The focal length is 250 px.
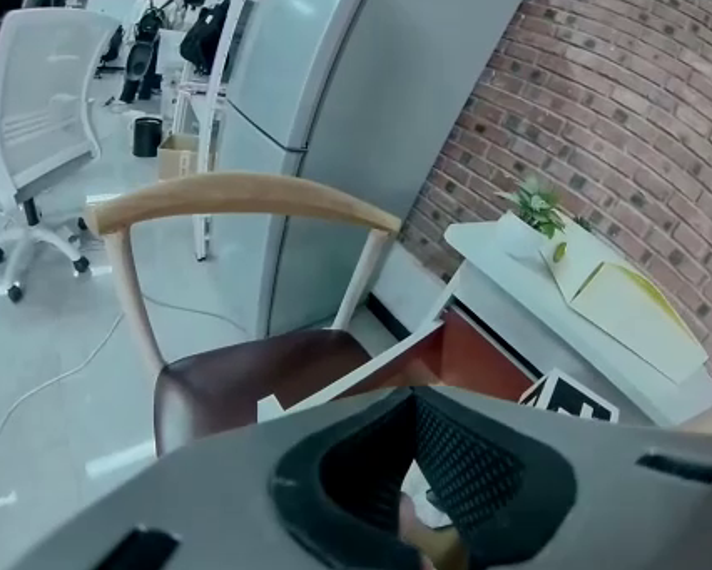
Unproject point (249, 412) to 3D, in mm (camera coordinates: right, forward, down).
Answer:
(-164, 361, 190)

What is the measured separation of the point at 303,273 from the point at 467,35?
0.83 m

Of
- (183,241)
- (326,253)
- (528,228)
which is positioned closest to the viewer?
(528,228)

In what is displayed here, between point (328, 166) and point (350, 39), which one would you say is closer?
point (350, 39)

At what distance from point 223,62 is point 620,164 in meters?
1.25

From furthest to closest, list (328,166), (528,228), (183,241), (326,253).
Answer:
(183,241), (326,253), (328,166), (528,228)

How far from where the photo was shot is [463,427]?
0.07 metres

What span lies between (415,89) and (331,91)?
0.810 feet

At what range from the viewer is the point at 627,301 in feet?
0.54

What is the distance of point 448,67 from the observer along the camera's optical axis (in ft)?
1.67

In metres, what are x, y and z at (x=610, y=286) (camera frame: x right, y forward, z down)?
(0.244, 0.169, 0.007)

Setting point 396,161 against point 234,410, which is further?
point 396,161

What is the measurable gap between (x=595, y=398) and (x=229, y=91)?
1048 mm

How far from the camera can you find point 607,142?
41.7 cm

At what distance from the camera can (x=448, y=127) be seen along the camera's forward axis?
0.69 meters

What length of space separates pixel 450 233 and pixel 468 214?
658mm

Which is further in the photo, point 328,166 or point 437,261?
point 437,261

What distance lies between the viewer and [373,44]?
1.244ft

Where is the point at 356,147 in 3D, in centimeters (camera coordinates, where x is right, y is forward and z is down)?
(-0.7, 56.4, -33.1)

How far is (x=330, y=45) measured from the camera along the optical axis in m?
0.34

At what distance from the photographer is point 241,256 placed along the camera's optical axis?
74.5cm

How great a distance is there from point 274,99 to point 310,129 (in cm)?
10.7

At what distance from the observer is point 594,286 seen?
178 millimetres
